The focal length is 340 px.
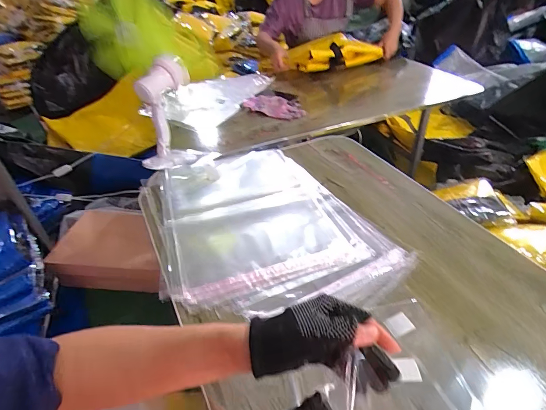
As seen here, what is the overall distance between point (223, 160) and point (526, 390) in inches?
29.94

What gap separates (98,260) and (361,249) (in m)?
0.881

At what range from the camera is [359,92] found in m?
1.413

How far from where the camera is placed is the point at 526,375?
0.430m

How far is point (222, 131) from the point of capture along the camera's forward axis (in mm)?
1062

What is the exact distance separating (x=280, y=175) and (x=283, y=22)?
1.236 meters

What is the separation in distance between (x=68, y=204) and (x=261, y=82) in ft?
3.023

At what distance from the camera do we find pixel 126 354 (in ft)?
1.105

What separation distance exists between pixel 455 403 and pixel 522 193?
126.9 centimetres

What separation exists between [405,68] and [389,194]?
1167 millimetres

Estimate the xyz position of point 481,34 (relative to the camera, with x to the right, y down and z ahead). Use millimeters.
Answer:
(1334, -1087, 2070)

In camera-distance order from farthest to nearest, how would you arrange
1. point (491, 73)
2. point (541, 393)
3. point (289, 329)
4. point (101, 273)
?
1. point (491, 73)
2. point (101, 273)
3. point (541, 393)
4. point (289, 329)

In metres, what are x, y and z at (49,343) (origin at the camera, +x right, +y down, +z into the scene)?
(-0.213, 0.133, 0.339)

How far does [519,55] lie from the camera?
6.705 ft

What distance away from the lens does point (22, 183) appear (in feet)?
4.295

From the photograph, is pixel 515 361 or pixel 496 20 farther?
pixel 496 20

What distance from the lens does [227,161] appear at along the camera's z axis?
2.940 ft

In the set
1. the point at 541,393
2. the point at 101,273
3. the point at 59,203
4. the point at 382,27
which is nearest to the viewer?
the point at 541,393

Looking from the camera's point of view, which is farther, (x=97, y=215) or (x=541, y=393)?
(x=97, y=215)

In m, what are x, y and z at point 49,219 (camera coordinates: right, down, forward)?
(-0.893, 0.059, 1.422)

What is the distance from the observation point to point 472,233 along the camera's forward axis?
0.663 meters

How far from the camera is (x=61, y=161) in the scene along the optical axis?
140.2 cm

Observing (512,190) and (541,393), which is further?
(512,190)
